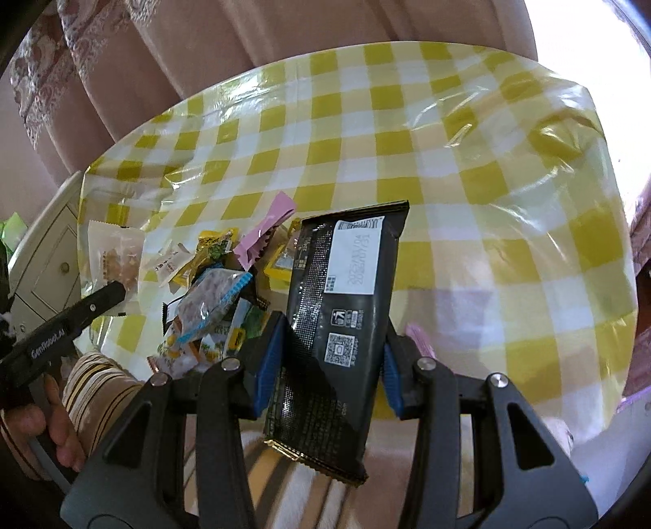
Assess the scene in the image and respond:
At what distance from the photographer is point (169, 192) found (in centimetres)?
45.6

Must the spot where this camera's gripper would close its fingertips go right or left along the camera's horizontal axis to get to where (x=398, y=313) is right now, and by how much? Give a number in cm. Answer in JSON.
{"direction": "right", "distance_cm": 5.8}

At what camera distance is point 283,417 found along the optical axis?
96 millimetres

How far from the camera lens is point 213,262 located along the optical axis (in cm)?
25.6

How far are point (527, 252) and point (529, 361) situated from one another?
0.381 ft

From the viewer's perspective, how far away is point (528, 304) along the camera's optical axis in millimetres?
171

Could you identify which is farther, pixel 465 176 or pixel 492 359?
pixel 465 176

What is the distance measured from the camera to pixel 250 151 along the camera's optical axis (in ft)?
1.45

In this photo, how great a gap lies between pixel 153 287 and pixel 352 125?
43.2cm

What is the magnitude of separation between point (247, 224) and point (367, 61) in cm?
39.3

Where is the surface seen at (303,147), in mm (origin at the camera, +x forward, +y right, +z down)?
(408, -45, -190)

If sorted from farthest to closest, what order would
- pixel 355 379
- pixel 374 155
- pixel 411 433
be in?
1. pixel 374 155
2. pixel 411 433
3. pixel 355 379

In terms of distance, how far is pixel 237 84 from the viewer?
45.5 cm

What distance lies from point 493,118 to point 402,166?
0.15m

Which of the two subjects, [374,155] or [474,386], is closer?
[474,386]

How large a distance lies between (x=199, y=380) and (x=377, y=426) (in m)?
0.14

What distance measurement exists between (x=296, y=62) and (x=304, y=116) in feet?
0.48

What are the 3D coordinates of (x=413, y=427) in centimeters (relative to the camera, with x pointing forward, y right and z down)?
(14.2, 6.1, 12.3)

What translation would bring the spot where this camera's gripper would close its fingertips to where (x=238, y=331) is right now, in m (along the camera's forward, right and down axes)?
(0.067, -0.078, 0.027)

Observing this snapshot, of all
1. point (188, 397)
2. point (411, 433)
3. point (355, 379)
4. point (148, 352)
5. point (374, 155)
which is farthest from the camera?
point (374, 155)

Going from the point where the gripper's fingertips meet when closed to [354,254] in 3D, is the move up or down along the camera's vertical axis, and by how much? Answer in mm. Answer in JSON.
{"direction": "up", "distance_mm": 37}

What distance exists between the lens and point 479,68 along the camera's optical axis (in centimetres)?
27.4

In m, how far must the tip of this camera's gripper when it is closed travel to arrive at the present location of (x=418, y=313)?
0.10

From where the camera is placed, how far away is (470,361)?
16.0 centimetres

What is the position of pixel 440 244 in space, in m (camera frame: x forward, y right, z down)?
(0.237, 0.113, -0.012)

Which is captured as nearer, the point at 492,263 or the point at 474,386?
the point at 474,386

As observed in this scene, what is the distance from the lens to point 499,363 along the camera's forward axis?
0.496ft
